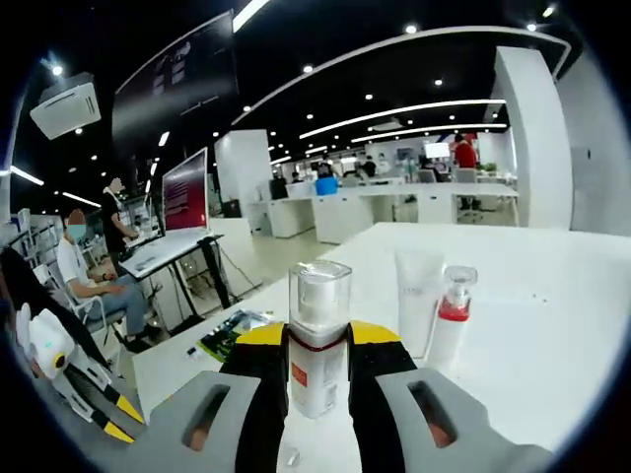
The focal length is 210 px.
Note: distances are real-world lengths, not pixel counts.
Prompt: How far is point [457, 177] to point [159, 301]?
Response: ~13.9 feet

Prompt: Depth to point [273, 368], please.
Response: 0.2 feet, roughly.

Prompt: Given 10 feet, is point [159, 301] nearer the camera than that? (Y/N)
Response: Y

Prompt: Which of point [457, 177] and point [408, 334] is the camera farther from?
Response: Point [457, 177], I'd say.

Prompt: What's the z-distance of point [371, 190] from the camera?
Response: The camera is 9.3 feet from point [371, 190].

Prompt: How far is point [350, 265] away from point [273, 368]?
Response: About 1.9 feet, straight-line.

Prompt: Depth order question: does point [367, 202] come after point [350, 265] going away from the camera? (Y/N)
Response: Y

